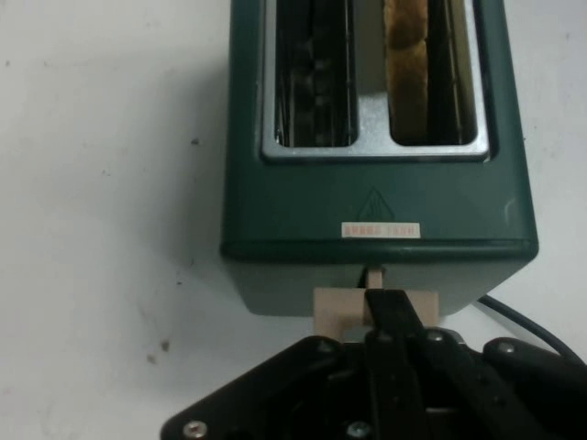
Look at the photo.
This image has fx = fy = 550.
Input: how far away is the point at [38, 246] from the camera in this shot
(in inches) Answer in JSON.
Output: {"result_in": 15.5}
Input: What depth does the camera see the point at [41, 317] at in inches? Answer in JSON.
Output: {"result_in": 14.8}
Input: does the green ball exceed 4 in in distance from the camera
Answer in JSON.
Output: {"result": null}
